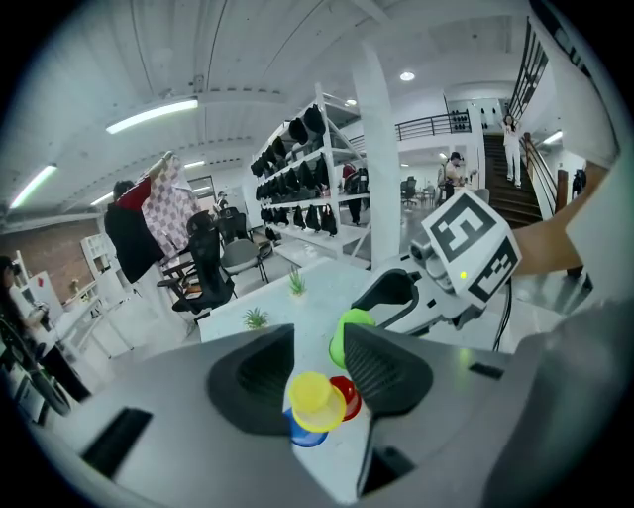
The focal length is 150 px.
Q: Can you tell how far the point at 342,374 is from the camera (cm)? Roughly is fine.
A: About 26 cm.
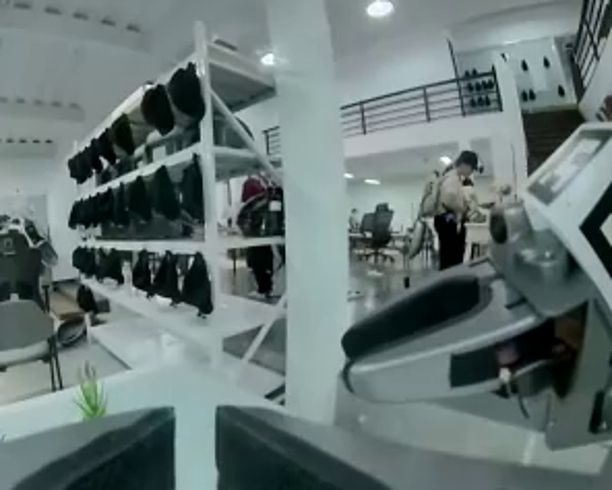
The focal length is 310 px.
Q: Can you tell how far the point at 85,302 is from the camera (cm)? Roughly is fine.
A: About 215 cm.
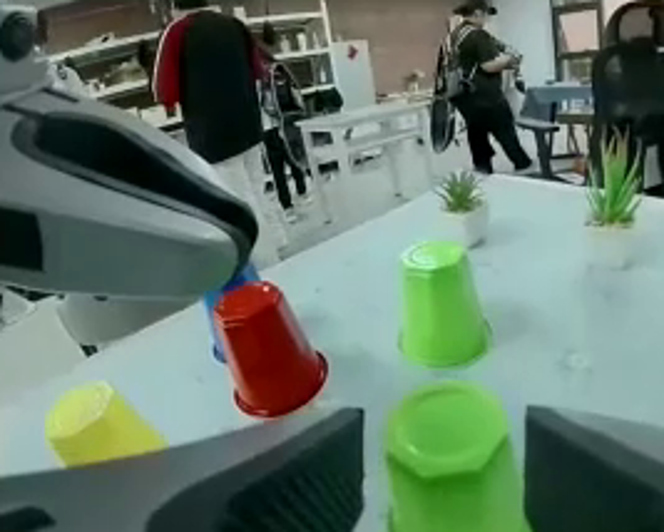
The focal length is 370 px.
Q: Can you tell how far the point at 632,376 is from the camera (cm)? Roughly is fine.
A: About 19 cm.
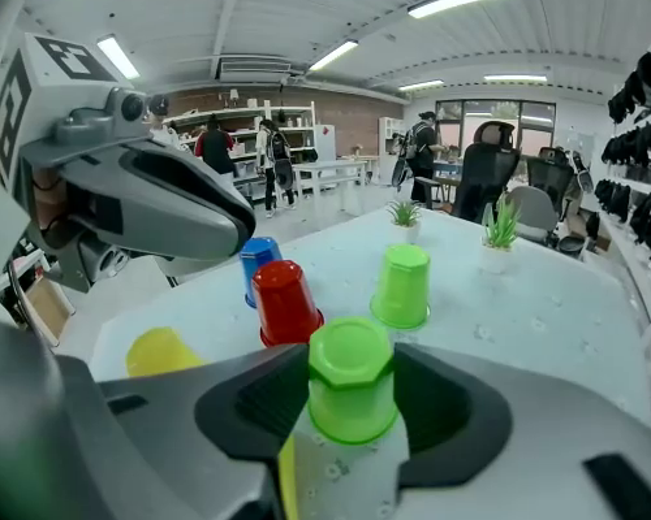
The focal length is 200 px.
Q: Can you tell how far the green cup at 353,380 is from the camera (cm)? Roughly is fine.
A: About 9 cm.
